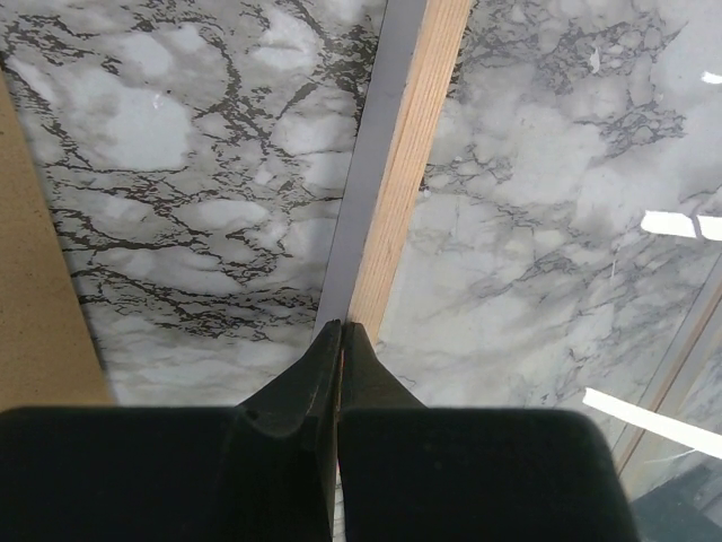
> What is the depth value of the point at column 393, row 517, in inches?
1.1 in
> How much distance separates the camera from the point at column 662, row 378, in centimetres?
36.9 cm
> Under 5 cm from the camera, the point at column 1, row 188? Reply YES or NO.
NO
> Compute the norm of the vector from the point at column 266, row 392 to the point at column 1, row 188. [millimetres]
81 mm
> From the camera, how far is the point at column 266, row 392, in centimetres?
8.7 cm
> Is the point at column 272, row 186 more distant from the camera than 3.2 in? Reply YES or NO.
YES
